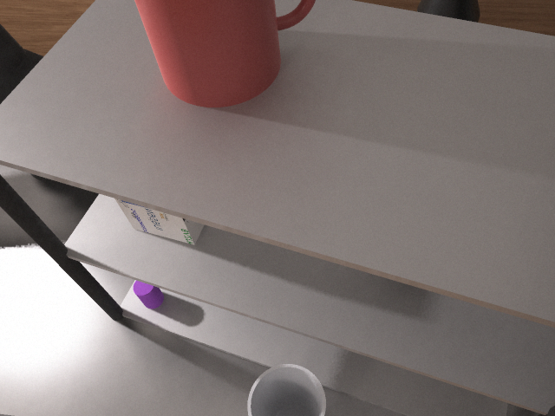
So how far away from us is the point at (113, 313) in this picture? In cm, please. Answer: 61.2 cm.
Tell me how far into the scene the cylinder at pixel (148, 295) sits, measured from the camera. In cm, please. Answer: 59.8 cm.
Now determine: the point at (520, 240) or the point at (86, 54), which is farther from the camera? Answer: The point at (86, 54).
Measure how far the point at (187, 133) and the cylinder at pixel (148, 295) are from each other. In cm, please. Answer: 29.5 cm.
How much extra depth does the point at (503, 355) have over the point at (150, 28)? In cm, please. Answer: 7.4 cm.
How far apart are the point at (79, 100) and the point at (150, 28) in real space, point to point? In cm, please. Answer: 9.2 cm.
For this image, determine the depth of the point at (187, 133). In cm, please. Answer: 36.1 cm.
